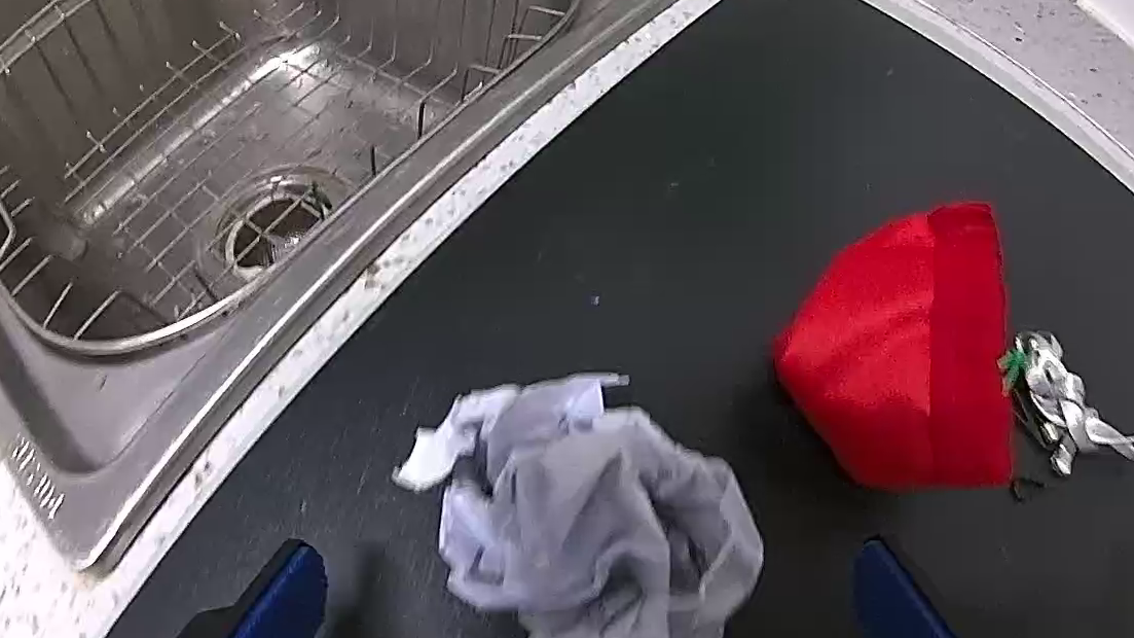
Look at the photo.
<question>Give your best guess for how wide the crumpled paper is. Report lengths in cm. Number only.</question>
<answer>4.1</answer>
<question>How far does the camera sit from the crumpled paper (cm)? Number only.</question>
<answer>9.7</answer>
